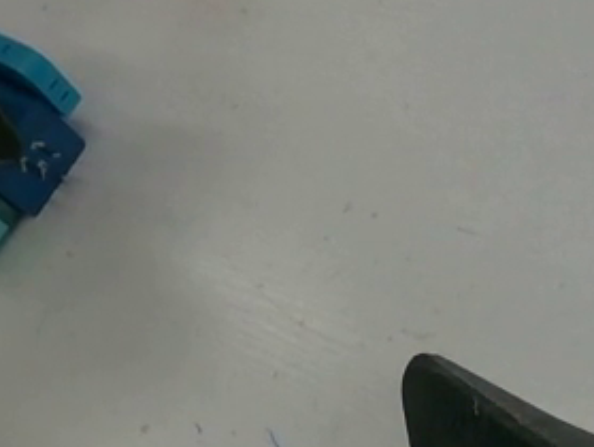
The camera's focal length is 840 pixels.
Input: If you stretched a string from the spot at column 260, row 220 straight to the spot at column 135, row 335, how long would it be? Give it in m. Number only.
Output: 0.095
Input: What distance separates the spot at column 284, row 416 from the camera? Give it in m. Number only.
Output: 0.421
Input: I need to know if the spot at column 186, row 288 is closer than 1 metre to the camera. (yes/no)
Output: yes
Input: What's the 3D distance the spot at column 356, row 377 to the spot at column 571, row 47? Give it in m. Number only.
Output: 0.205
